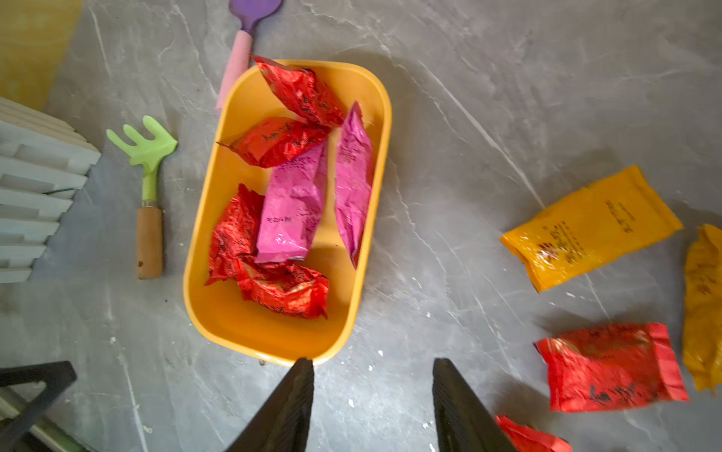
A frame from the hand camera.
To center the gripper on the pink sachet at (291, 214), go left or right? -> left
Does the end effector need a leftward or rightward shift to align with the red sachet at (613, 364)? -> right
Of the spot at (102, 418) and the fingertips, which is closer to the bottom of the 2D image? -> the spot at (102, 418)
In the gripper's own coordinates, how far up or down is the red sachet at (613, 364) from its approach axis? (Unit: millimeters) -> down 86 millimeters
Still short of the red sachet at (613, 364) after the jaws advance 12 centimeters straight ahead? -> no
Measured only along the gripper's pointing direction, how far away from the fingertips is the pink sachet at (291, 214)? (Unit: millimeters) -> about 155 millimeters
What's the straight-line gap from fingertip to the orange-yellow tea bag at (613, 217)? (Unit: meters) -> about 0.224 meters
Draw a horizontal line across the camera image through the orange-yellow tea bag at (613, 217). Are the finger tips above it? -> no
